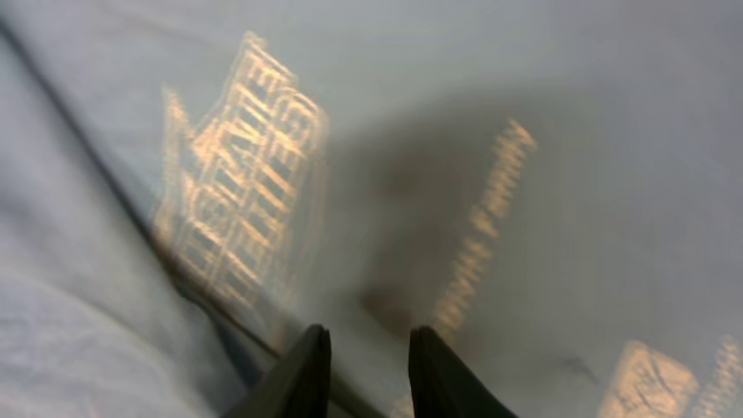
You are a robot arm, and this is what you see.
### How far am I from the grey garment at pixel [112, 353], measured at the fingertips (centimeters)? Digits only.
9.2

